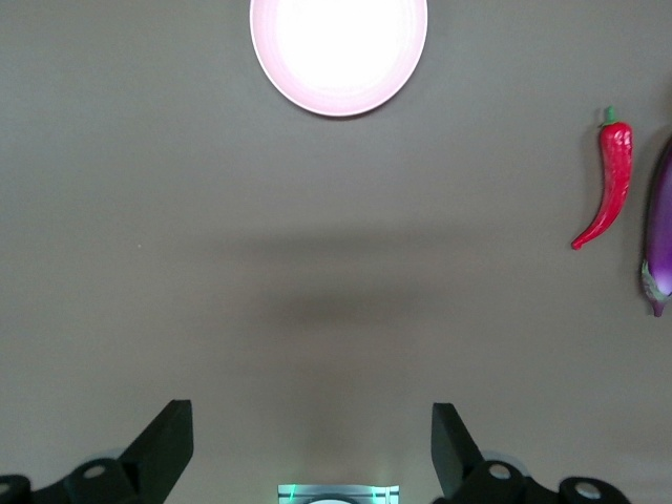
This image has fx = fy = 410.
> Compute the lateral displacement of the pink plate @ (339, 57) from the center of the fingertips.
Right by 1.0 centimeters
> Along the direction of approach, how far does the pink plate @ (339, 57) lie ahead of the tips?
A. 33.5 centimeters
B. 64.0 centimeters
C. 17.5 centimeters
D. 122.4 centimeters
A
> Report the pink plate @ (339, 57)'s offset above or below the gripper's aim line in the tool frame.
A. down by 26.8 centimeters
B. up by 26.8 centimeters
B
